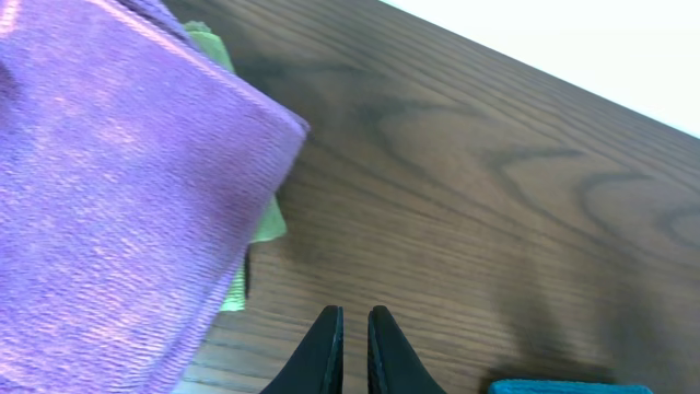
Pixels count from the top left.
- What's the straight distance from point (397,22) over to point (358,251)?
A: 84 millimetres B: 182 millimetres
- B
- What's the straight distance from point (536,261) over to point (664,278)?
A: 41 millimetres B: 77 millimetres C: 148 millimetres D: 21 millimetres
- C
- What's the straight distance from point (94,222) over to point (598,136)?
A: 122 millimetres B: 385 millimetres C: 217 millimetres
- B
